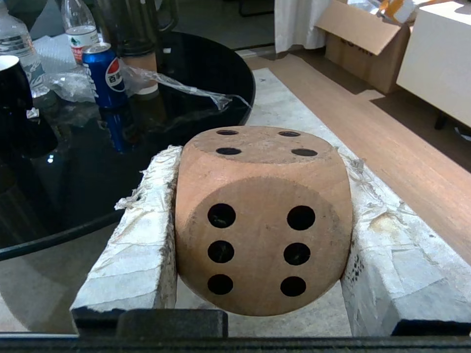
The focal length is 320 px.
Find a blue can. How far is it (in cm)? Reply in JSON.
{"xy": [100, 62], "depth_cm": 58.6}
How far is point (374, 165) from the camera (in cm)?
113.9
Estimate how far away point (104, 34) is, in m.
0.72
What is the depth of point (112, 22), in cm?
70.2
